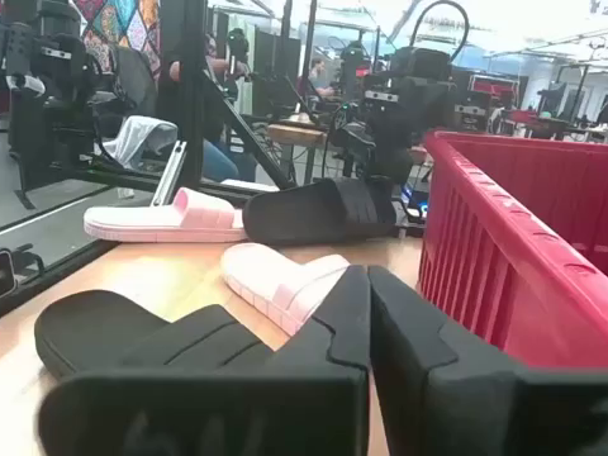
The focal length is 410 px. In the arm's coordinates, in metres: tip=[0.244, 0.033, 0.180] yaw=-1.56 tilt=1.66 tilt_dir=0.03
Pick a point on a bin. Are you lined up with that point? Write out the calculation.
Bin: at (574, 266)
Where the gripper would land if lowered straight down: below the image
Gap right in the image ≈ 0.072 m
Gap up in the image ≈ 0.029 m
Image right, in the arm's axes = (cos(yaw), sin(yaw)) = (cos(-1.56), sin(-1.56)) = (0.011, -1.000)
Image up, in the arm's axes = (-sin(yaw), cos(yaw)) = (1.000, 0.011)
Move = gap right × image right + gap up × image up = 0.072 × (0.011, -1.000) + 0.029 × (1.000, 0.011) = (0.030, -0.072) m
New position = tip + move = (0.244, 0.033) + (0.030, -0.072) = (0.274, -0.039) m
Distance to move = √(0.030² + (-0.072)²) = 0.078 m
Lined up (within 0.02 m)? 0.078 ≥ 0.02, so no
